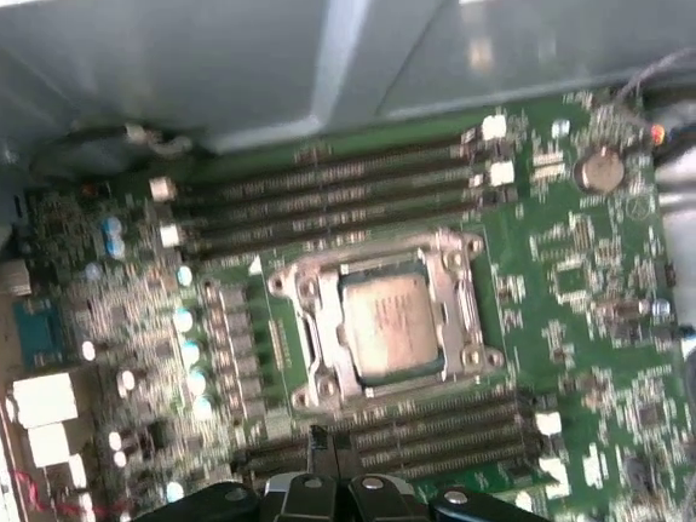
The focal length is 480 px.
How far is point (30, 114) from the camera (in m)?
0.145
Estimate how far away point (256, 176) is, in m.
0.224
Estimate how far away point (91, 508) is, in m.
0.212
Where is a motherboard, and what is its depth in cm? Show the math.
Pixel: (442, 291)
Endpoints: (94, 415), (676, 321)
Apparent size = sqrt((676 - 94)^2 + (415 - 321)^2) = 590 px
Actual size ≈ 28.8 cm
Depth = focal length * actual size / apparent size = 480 * 28.8 / 590 = 23.4 cm
